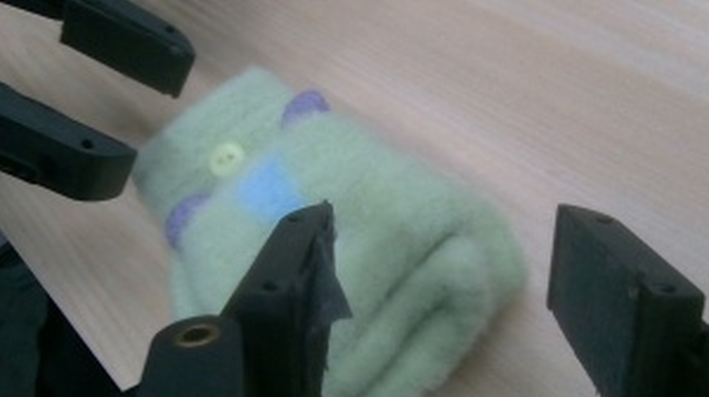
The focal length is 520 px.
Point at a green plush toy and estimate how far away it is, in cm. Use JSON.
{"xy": [294, 164], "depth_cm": 14.9}
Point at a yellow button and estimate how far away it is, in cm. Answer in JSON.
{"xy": [228, 154], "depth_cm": 15.9}
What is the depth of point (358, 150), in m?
0.149
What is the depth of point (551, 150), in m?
0.169
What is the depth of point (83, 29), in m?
0.168
